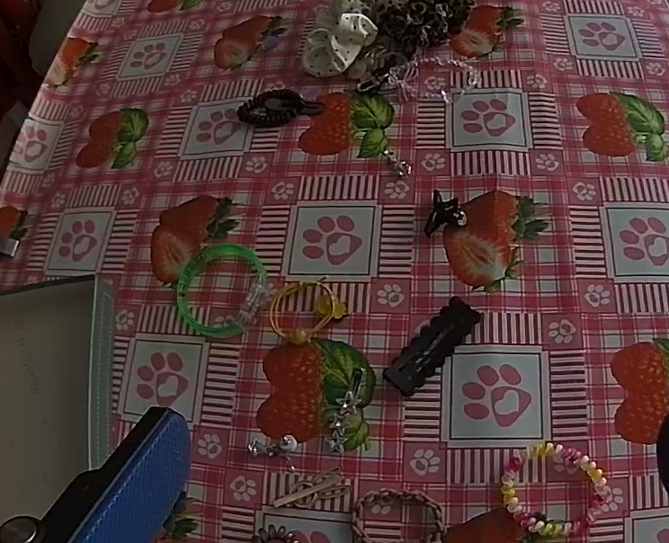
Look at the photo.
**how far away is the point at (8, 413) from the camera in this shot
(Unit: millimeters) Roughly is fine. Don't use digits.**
Four hundred thirty-two millimetres

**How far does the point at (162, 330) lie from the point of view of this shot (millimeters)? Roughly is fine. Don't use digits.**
Four hundred forty-three millimetres

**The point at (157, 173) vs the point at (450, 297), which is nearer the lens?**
The point at (450, 297)

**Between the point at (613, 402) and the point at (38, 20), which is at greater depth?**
The point at (38, 20)

